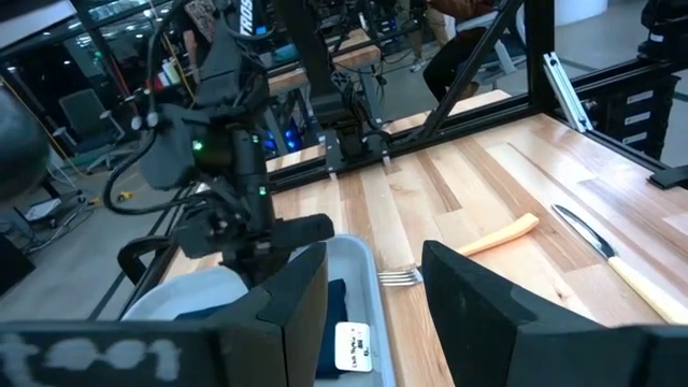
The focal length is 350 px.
Would the surface at <55, 287> be more than 5.7 m from the camera in this shot? Format: JSON Answer: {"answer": false}
Next: the surface at <98, 171> or the surface at <403, 334>, which is closer to the camera? Format: JSON Answer: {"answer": "surface at <403, 334>"}
Check: the surface at <575, 256> nearer than 0.5 m to camera? Format: JSON Answer: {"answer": true}
ok so the surface at <574, 66> and the surface at <593, 152>, which one is further away from the camera in this shot
Format: JSON Answer: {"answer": "surface at <574, 66>"}
At what distance from the camera does the surface at <20, 317> appear (metres)? Round it. Format: JSON Answer: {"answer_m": 2.2}
Could you work out the distance between the surface at <593, 152> and the surface at <574, 66> (metres)? Round it. Format: JSON Answer: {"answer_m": 2.9}
